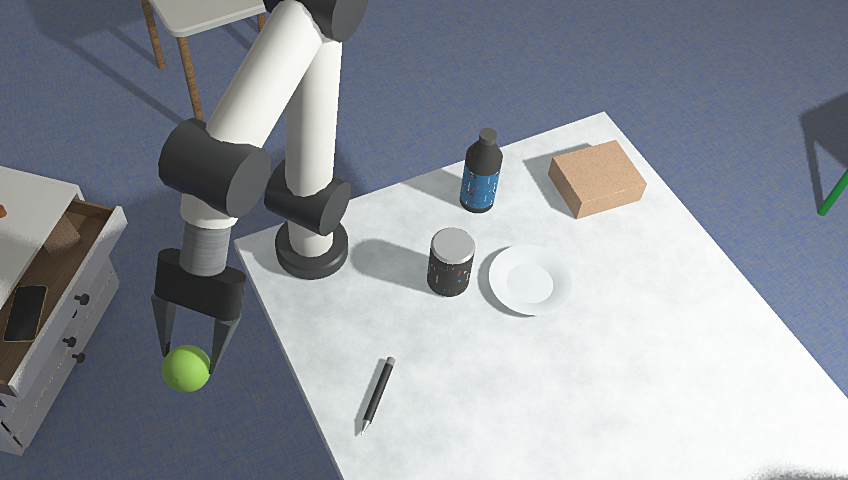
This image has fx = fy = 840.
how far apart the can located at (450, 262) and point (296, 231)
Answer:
0.26 m
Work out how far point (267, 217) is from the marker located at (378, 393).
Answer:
1.34 m
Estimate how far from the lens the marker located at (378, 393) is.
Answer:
1.32 m
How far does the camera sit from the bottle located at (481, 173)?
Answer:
1.47 m
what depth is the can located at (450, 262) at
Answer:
1.36 m
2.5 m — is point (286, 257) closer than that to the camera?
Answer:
Yes
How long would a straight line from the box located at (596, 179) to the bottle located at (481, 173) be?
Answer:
0.24 m
